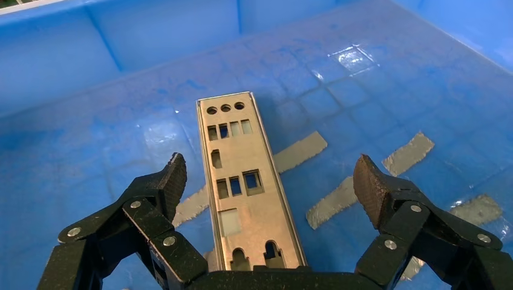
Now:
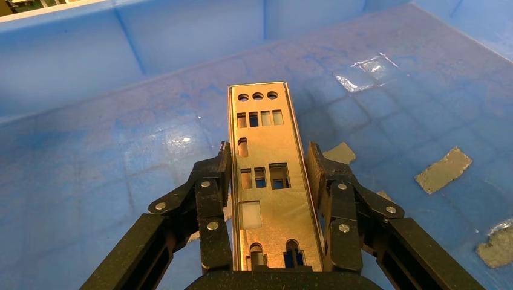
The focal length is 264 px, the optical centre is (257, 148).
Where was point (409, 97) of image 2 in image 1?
[378, 86]
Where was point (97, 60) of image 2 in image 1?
[71, 58]
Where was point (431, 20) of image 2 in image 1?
[401, 11]
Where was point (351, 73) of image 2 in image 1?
[324, 64]
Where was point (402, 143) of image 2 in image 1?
[371, 130]
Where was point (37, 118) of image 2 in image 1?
[13, 118]
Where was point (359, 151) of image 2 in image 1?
[330, 139]
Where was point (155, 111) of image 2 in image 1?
[132, 107]
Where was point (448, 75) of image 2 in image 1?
[415, 64]
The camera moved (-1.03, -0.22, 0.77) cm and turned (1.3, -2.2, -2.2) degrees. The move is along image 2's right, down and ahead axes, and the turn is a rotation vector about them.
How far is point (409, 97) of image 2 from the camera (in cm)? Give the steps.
Match in image 1: (378, 86)
Lens distortion: small
Without the rotation = (378, 86) rotated by (-1.3, 2.2, 2.2) degrees = (392, 96)
Parallax in x = 392 − 409 = -17 px
Pixels from centre = 392 − 257 = 135 px
Depth = (focal length × move right − pixels from centre × move ahead) / parallax = (264 × (-1.03) − 135 × 0.77) / (-17) = (-271.92 − 103.95) / (-17) = -375.87 / (-17) = 22.1 cm
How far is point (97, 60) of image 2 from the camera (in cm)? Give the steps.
Match in image 1: (71, 58)
Lens distortion: small
Without the rotation = (71, 58) rotated by (-1.3, 2.2, 2.2) degrees = (90, 60)
Parallax in x = 90 − 97 = -7 px, too small to triangulate
Depth by eye ≈ 21.1 cm
